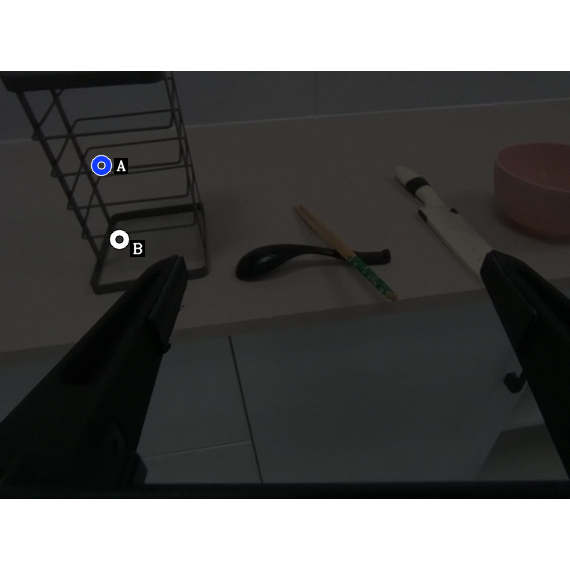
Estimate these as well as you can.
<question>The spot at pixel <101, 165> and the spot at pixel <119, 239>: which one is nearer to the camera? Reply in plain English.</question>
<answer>Out of the spot at pixel <101, 165> and the spot at pixel <119, 239>, closest to the camera is the spot at pixel <119, 239>.</answer>
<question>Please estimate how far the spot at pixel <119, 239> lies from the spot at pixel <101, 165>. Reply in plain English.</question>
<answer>Measured in 3D, the distance from the spot at pixel <119, 239> to the spot at pixel <101, 165> is 27.1 cm.</answer>
